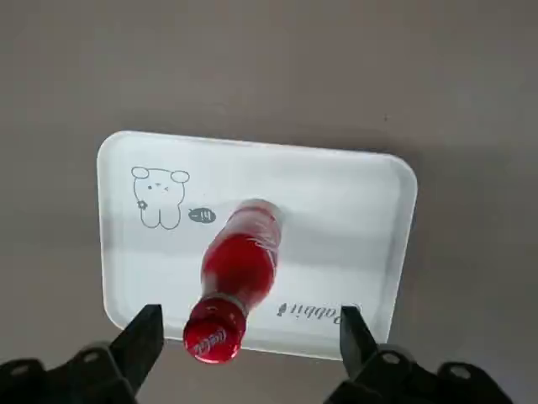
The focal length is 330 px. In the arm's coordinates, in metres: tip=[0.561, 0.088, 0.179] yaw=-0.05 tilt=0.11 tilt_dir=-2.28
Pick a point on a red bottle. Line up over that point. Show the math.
Red bottle: pixel (239, 258)
Where the gripper would land: (263, 269)
Gap right in the picture ≈ -0.014 m
Gap up in the picture ≈ 0.008 m
Picture right, in the arm's axes = (cos(yaw), sin(yaw)) = (cos(-0.05), sin(-0.05)) = (0.999, -0.050)
Picture up, in the arm's axes = (-sin(yaw), cos(yaw)) = (0.050, 0.999)
Move = gap right · picture right + gap up · picture up = -0.014 · (0.999, -0.050) + 0.008 · (0.050, 0.999) = (-0.014, 0.009) m
Target = tip + move = (0.561, 0.088) + (-0.014, 0.009) = (0.547, 0.097) m
Distance to move = √((-0.014)² + 0.009²) = 0.017 m
Lined up before moving (within 0.02 m)? 0.017 < 0.02, so yes
